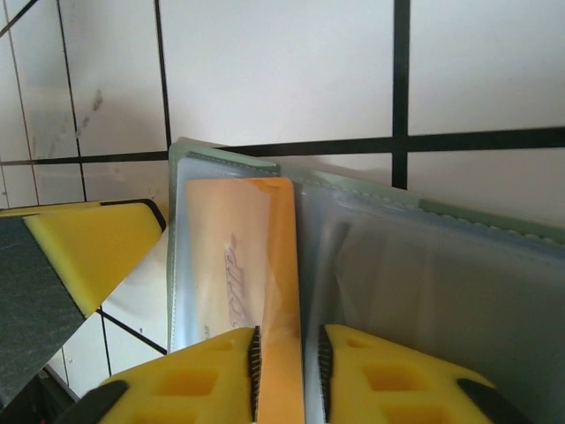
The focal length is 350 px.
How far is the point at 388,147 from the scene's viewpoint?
3.38 inches

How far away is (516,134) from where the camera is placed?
0.07 meters

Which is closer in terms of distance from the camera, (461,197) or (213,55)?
(461,197)

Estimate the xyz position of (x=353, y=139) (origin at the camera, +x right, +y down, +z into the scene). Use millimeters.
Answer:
(19, -20, 92)

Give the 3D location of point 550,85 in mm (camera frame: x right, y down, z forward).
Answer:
(50, -24, 64)

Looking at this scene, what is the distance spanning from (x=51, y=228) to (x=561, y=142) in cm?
12.8

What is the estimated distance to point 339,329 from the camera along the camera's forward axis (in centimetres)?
8.5

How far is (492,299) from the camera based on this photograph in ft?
0.24

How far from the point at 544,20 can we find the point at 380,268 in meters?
0.06

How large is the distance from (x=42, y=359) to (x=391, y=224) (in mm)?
110

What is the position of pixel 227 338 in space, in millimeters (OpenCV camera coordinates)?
(-13, 29, 82)

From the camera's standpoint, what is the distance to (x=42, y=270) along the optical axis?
0.338ft

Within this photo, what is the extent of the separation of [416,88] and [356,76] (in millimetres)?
16

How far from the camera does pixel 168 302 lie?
169mm

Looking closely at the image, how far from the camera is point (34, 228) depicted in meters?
0.10

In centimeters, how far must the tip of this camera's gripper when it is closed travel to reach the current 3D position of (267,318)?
1.4

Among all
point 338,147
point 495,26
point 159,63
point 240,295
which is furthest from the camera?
point 159,63

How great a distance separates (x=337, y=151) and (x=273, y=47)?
38 millimetres

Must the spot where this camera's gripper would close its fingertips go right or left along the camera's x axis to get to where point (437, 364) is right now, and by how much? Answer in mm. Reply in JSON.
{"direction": "right", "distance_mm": 28}

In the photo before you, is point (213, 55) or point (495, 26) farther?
point (213, 55)

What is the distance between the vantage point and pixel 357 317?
0.10 meters

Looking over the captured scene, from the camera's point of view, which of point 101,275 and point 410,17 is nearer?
point 410,17

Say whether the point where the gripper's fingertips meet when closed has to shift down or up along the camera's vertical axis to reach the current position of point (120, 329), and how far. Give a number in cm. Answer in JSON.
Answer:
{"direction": "down", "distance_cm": 3.6}

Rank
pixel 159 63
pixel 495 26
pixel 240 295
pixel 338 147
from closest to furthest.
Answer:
pixel 495 26
pixel 338 147
pixel 240 295
pixel 159 63

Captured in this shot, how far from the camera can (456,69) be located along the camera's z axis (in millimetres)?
74

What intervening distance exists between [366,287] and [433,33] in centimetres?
6.3

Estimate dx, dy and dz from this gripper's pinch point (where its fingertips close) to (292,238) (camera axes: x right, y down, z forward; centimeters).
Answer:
(0.1, -2.8, 1.0)
